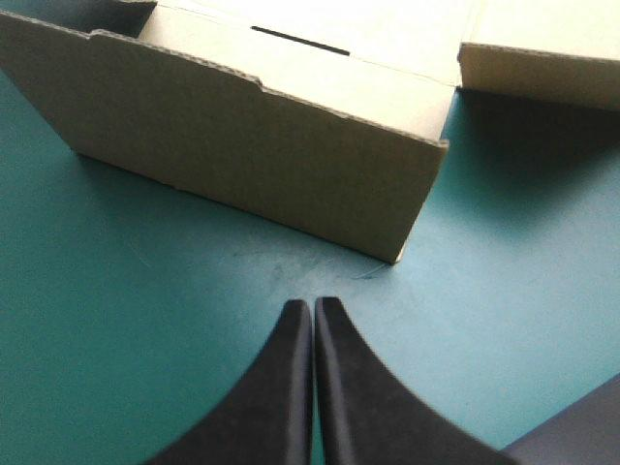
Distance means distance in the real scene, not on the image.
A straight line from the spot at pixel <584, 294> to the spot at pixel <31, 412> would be 25.0 cm long.
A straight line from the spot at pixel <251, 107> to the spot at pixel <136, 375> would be 13.7 cm long.
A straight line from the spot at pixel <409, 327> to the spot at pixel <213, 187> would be 11.1 cm long.
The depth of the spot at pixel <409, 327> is 21.6 cm.
